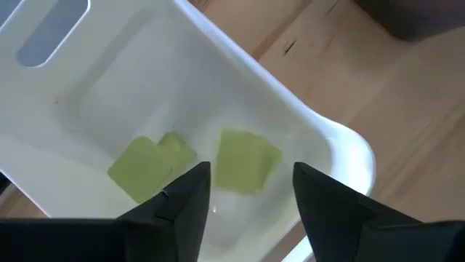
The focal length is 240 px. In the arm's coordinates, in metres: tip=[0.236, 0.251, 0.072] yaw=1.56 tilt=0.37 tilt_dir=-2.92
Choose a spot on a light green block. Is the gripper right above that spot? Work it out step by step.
Light green block: at (249, 156)
Spot straight below the gripper: (256, 161)
Error right in the picture ≈ -0.005 m
Error up in the picture ≈ 0.003 m
Picture right, in the arm's axes = (cos(yaw), sin(yaw)) = (cos(1.56), sin(1.56)) = (0.011, 1.000)
Picture up, in the arm's axes = (-sin(yaw), cos(yaw)) = (-1.000, 0.011)
Move = error right · picture right + error up · picture up = -0.005 · (0.011, 1.000) + 0.003 · (-1.000, 0.011) = (-0.003, -0.005) m
Goal = tip + move = (0.236, 0.251) + (-0.003, -0.005) = (0.233, 0.246) m
Distance to move = √((-0.003)² + (-0.005)²) = 0.006 m
Lined up (within 0.02 m)? 0.006 < 0.02, so yes
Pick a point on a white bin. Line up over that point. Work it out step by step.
White bin: at (147, 75)
Spot straight below the gripper: (256, 161)
Error right in the picture ≈ -0.089 m
Error up in the picture ≈ 0.068 m
Picture right, in the arm's axes = (cos(yaw), sin(yaw)) = (cos(1.56), sin(1.56)) = (0.011, 1.000)
Picture up, in the arm's axes = (-sin(yaw), cos(yaw)) = (-1.000, 0.011)
Move = error right · picture right + error up · picture up = -0.089 · (0.011, 1.000) + 0.068 · (-1.000, 0.011) = (-0.069, -0.088) m
Goal = tip + move = (0.236, 0.251) + (-0.069, -0.088) = (0.167, 0.163) m
Distance to move = √((-0.069)² + (-0.088)²) = 0.112 m
Lined up to begin with (within 0.02 m)? 0.112 ≥ 0.02, so no
